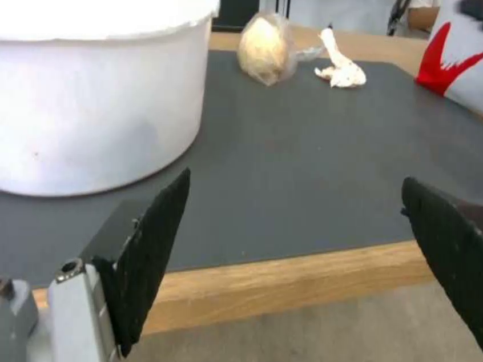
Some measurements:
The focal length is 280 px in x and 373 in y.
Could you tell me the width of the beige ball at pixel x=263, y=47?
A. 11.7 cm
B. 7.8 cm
B.
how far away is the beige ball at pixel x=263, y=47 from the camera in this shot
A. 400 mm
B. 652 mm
A.
